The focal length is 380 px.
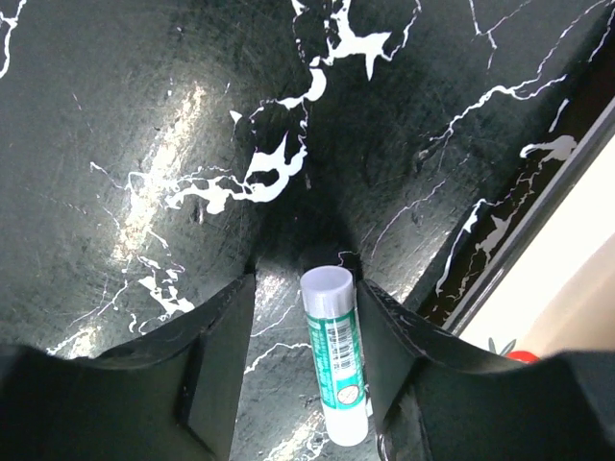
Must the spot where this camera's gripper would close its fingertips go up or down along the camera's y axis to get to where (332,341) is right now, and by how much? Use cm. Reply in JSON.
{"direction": "down", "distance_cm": 2.1}

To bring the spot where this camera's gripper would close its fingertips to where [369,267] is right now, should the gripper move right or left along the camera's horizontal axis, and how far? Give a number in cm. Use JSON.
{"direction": "right", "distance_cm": 2.6}

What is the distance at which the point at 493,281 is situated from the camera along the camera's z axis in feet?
0.443

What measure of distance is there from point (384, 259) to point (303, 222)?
3.7cm

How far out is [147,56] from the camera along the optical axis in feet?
0.384

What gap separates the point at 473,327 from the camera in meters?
0.158

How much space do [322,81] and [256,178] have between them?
40 mm

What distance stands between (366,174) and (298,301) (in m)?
0.059

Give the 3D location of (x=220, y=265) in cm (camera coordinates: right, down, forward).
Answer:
(-3.5, 1.2, 14.8)

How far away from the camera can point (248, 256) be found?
147mm

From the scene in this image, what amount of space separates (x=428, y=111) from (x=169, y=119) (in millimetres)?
88

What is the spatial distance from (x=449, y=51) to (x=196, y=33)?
3.18 inches

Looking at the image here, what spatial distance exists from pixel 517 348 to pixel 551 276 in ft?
0.125

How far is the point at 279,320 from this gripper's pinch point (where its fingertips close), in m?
0.023

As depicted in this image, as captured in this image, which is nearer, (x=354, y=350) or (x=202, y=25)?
(x=202, y=25)

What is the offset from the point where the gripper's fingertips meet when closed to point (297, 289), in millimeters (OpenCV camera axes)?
(-3, 4, 5)

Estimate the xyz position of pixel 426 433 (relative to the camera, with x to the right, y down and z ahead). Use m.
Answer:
(0.020, 0.034, 0.062)

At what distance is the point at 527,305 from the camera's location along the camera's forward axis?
15.6 centimetres

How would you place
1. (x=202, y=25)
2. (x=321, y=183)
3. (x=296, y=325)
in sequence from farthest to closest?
(x=296, y=325)
(x=321, y=183)
(x=202, y=25)

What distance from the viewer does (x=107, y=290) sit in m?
0.150

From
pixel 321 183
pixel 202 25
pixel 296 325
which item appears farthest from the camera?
pixel 296 325

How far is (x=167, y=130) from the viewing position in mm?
126

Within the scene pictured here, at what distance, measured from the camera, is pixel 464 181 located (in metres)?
0.139

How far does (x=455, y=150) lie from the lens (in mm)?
134

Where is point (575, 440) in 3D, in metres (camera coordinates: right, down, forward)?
(0.023, 0.018, 0.031)

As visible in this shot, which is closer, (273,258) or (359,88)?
(359,88)
